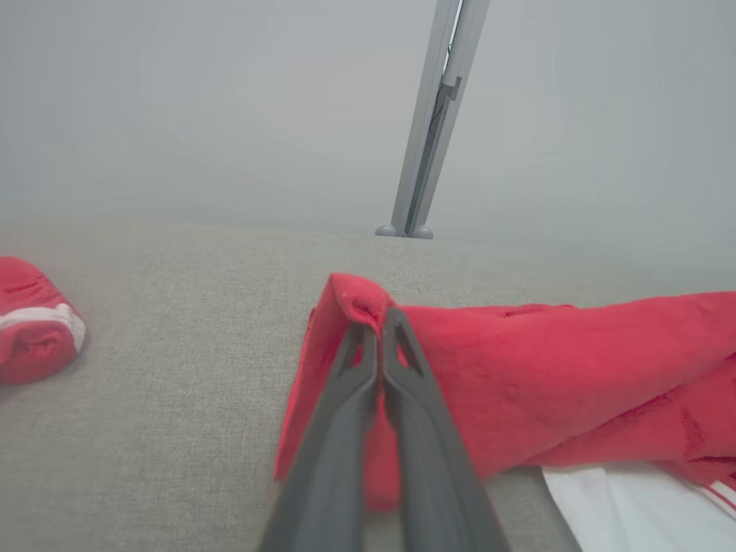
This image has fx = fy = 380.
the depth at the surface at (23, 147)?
About 564 millimetres
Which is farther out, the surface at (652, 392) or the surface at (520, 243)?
The surface at (520, 243)
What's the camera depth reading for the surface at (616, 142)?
About 657 millimetres
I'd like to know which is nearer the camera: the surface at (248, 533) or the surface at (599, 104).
The surface at (248, 533)
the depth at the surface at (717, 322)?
About 164 millimetres
